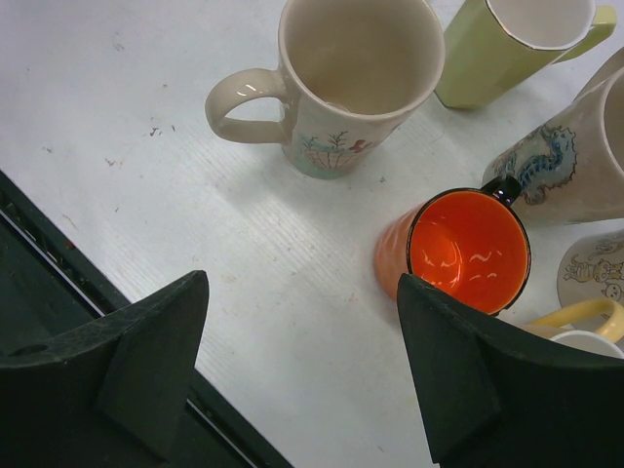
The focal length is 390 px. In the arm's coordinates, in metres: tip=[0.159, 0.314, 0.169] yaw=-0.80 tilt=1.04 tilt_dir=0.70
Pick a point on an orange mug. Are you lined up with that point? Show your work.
Orange mug: pixel (462, 241)
Going straight down, the gripper lands at: (282, 289)
Error right in the picture ≈ 0.148 m
Error up in the picture ≈ 0.039 m
Picture right, in the arm's axes = (cos(yaw), sin(yaw)) = (cos(-0.80), sin(-0.80)) = (0.697, -0.717)
Picture up, in the arm's axes = (-sin(yaw), cos(yaw)) = (0.717, 0.697)
Move = error right × picture right + error up × picture up = 0.148 × (0.697, -0.717) + 0.039 × (0.717, 0.697) = (0.131, -0.079) m
New position = tip + move = (0.159, 0.314) + (0.131, -0.079) = (0.290, 0.235) m
Length of the move = √(0.131² + (-0.079)²) = 0.153 m
Lined up (within 0.02 m)? 0.153 ≥ 0.02, so no
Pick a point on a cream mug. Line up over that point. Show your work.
Cream mug: pixel (566, 165)
Going straight down, the gripper lands at: (282, 289)
Error right in the picture ≈ 0.176 m
Error up in the picture ≈ 0.077 m
Picture right, in the arm's axes = (cos(yaw), sin(yaw)) = (cos(-0.80), sin(-0.80)) = (0.697, -0.717)
Picture up, in the arm's axes = (-sin(yaw), cos(yaw)) = (0.717, 0.697)
Move = error right × picture right + error up × picture up = 0.176 × (0.697, -0.717) + 0.077 × (0.717, 0.697) = (0.178, -0.073) m
New position = tip + move = (0.159, 0.314) + (0.178, -0.073) = (0.337, 0.241) m
Length of the move = √(0.178² + (-0.073)²) = 0.192 m
Lined up to begin with (within 0.02 m)? 0.192 ≥ 0.02, so no
